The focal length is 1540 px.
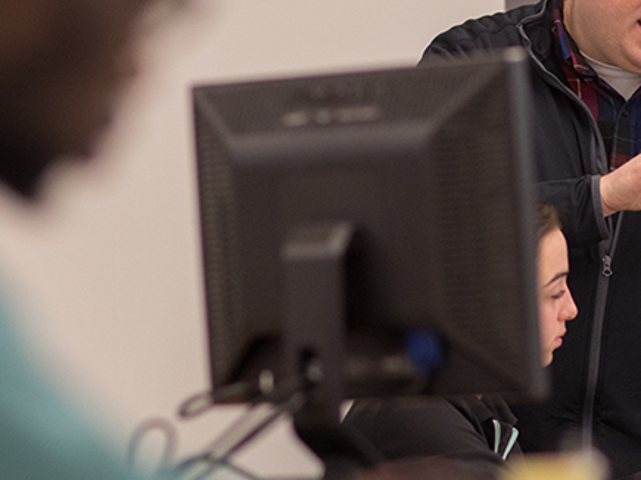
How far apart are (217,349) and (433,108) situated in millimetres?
375

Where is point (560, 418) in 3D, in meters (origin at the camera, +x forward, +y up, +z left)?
(2.63, -0.31, -0.41)

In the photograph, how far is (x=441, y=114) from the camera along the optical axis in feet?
4.70

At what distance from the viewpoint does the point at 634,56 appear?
107 inches

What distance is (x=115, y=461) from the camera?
2.32 feet

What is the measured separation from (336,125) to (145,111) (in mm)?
1622

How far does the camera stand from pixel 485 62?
4.69 ft

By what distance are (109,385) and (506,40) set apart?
3.40 ft

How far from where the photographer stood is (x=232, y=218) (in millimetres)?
1593

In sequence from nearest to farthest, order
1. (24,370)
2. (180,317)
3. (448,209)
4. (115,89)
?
(24,370), (115,89), (448,209), (180,317)

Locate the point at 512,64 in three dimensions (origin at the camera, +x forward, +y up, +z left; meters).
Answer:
(1.42, 0.16, -0.18)

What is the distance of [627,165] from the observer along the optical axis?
245cm

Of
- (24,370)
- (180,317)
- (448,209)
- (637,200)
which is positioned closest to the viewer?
(24,370)

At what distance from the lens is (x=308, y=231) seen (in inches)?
58.7

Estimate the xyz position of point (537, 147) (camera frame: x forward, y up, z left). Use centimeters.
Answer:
(269, 16, -38)

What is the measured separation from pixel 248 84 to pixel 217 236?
0.53ft

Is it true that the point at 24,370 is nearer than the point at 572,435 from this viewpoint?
Yes

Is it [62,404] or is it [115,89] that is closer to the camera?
[62,404]

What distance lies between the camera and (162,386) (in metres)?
3.09

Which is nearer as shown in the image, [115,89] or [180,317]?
[115,89]

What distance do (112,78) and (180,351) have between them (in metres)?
2.20

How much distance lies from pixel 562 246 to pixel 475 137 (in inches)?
35.9

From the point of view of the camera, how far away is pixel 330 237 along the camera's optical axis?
57.3 inches
